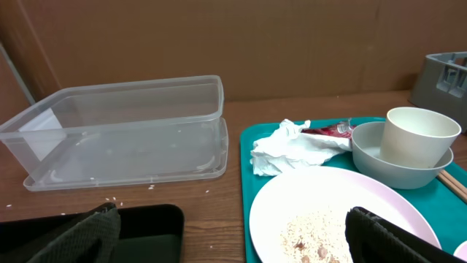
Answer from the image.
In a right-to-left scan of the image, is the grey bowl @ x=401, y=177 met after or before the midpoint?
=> before
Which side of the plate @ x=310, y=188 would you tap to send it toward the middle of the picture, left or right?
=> right
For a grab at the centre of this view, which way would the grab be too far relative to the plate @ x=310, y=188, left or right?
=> left
